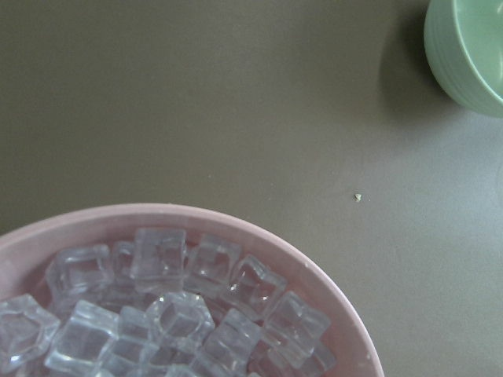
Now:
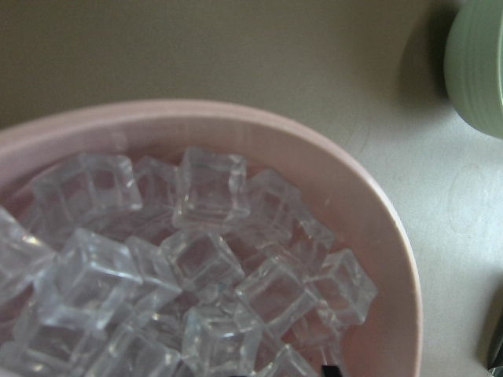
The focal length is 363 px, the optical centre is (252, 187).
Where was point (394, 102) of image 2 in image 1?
[384, 119]
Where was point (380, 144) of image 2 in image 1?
[381, 164]
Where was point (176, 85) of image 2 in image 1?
[159, 177]
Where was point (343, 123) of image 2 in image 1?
[330, 157]
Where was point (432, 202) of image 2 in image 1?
[474, 201]
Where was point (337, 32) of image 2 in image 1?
[298, 82]
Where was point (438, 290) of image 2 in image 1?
out of view
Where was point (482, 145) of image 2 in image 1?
out of view
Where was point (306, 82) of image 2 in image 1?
[278, 135]
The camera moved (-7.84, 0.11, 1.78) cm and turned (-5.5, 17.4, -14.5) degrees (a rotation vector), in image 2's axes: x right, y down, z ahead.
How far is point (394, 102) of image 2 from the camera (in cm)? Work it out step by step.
Same point in image 1: (384, 119)
Lens distortion: small
Without the rotation = (384, 119) rotated by (5.5, -17.4, 14.5) degrees = (287, 108)
Disparity in x = 287 - 394 = -107 px
Pixels from centre = 287 - 252 = 35 px
Depth = (focal length * move right - pixels from centre * move ahead) / disparity = (363 * (-7.84) - 35 * 1.78) / (-107) = (-2845.92 - 62.3) / (-107) = -2908.22 / (-107) = 27.2 cm
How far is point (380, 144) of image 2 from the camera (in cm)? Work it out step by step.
Same point in image 1: (381, 164)
Lens distortion: small
Without the rotation = (381, 164) rotated by (5.5, -17.4, 14.5) degrees = (273, 149)
Disparity in x = 273 - 380 = -107 px
Pixels from centre = 273 - 252 = 21 px
Depth = (focal length * move right - pixels from centre * move ahead) / disparity = (363 * (-7.84) - 21 * 1.78) / (-107) = (-2845.92 - 37.38) / (-107) = -2883.3 / (-107) = 26.9 cm
